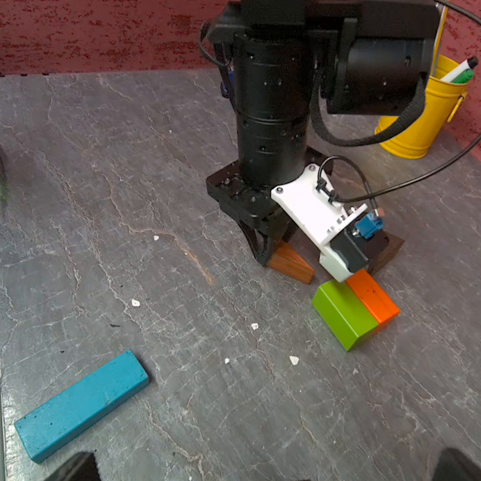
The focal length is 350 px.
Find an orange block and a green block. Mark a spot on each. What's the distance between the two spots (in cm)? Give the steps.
Orange block: at (379, 305), depth ≈ 34.6 cm
Green block: at (345, 314), depth ≈ 33.4 cm
Gap across the image ≈ 3.7 cm
Depth gap = 34.6 − 33.4 = 1.2 cm
Distance = √(gap across the image² + depth gap²) = √(3.7² + 1.2²) = 3.9 cm
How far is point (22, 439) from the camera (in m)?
0.242
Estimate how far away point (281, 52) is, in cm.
21.9
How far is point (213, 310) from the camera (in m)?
0.344
